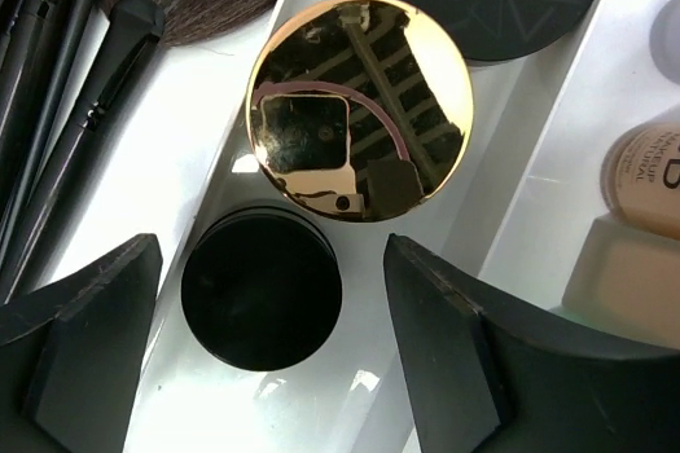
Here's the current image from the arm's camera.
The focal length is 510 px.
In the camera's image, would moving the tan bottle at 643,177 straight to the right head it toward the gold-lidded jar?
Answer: no
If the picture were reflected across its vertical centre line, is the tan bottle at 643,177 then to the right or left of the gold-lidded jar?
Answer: left
